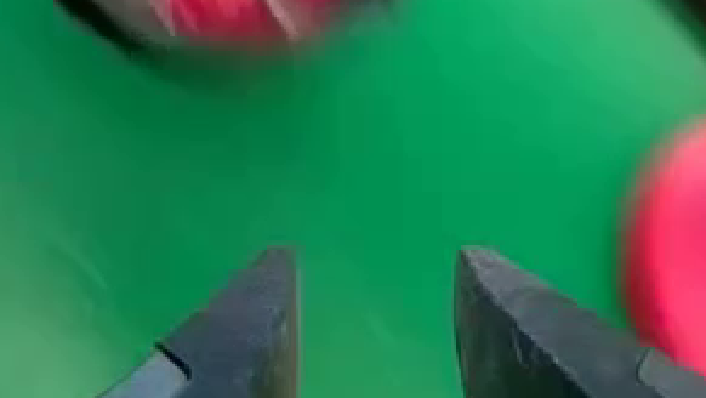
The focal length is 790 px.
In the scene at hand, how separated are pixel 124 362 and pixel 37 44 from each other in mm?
140

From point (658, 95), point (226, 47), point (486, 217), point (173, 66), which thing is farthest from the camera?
point (658, 95)

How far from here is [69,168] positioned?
330 millimetres

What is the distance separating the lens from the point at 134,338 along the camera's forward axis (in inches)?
12.97

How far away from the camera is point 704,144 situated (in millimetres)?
385

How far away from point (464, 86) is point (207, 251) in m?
0.142

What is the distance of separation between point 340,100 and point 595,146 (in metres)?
0.127

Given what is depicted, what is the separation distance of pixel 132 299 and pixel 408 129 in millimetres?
144

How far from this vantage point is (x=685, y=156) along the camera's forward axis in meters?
0.383

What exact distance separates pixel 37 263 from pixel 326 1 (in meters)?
0.159

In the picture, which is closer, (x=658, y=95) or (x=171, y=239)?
(x=171, y=239)

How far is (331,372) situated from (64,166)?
144 millimetres

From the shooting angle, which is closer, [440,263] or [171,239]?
[171,239]

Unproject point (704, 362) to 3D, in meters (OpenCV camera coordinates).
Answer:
(0.156, 0.072, 0.360)

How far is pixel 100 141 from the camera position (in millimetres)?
334

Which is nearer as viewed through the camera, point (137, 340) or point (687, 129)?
point (137, 340)

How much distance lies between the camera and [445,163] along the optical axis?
1.210 feet

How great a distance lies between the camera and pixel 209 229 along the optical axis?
341 millimetres

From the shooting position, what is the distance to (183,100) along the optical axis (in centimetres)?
34.4

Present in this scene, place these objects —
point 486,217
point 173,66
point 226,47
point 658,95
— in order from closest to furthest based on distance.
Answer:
point 226,47, point 173,66, point 486,217, point 658,95

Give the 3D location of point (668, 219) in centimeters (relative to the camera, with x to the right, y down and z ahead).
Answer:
(14.4, 0.9, 36.9)

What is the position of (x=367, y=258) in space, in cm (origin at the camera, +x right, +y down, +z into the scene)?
(0.6, 2.6, 35.6)

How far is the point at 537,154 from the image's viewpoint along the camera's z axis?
1.246 feet
